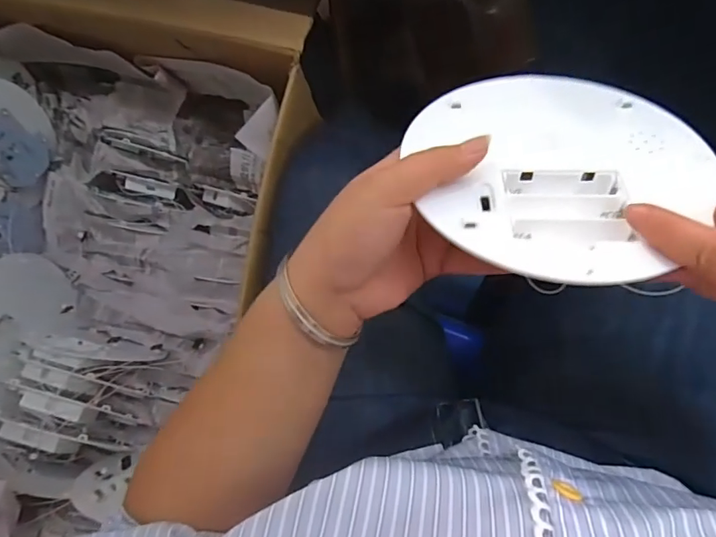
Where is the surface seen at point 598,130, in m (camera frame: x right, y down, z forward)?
(0.129, -0.074, 0.264)

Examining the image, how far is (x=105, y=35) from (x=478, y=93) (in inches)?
15.77

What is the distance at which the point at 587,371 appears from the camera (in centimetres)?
42.9

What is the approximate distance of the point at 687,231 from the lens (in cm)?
19.4

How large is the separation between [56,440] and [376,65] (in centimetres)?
61.5

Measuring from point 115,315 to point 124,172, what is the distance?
176 millimetres

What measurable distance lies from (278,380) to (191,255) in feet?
1.268

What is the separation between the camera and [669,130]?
0.259m

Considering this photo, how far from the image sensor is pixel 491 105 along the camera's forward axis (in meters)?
0.281

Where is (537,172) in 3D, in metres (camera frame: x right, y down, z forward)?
(0.090, -0.048, 0.249)

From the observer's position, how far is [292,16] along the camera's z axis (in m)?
0.459

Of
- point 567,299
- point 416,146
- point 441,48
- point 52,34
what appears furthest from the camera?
point 441,48

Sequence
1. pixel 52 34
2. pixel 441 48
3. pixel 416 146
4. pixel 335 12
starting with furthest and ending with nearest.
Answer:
1. pixel 441 48
2. pixel 335 12
3. pixel 52 34
4. pixel 416 146

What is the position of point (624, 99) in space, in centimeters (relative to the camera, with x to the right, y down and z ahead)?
(15.0, -9.5, 27.7)

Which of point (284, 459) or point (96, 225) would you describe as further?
point (96, 225)

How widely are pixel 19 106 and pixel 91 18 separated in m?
0.182

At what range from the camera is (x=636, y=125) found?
0.263 m

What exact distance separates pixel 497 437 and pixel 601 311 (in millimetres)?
185

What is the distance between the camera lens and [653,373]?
0.402m

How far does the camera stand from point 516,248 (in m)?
0.214

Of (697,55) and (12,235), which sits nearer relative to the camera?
(12,235)

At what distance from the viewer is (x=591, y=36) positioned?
96.5cm
